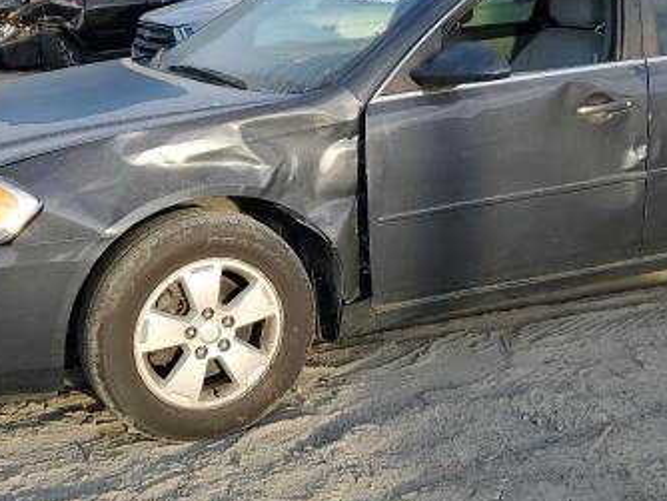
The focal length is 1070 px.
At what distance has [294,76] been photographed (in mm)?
3804

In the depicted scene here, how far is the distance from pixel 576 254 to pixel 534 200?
0.32 metres

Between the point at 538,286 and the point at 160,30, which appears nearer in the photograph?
the point at 538,286

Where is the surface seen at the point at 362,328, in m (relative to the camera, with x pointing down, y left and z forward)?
(0.27, -0.10, 3.74)

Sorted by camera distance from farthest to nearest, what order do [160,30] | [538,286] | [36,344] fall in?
[160,30] → [538,286] → [36,344]

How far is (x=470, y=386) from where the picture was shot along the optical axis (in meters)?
3.85

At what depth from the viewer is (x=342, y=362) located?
410 centimetres

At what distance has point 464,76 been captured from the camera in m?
3.56

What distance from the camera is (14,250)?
314cm

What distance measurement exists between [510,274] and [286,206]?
0.92 meters

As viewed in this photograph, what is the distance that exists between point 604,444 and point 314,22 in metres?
1.94

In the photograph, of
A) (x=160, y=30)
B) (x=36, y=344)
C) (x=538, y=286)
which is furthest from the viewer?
(x=160, y=30)

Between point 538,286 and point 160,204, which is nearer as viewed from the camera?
point 160,204

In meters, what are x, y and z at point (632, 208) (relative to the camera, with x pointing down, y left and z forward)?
(-0.16, -1.14, 4.05)

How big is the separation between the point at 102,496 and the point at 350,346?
1.36 meters

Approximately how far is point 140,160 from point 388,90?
882 millimetres

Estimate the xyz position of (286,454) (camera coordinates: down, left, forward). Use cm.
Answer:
(64, 15, 339)

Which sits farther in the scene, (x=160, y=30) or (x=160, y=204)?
(x=160, y=30)

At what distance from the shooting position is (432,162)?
364 centimetres

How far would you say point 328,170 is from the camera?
354 cm

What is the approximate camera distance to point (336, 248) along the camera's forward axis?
11.8 ft

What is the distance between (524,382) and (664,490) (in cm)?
80

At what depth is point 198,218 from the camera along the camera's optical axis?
335 centimetres
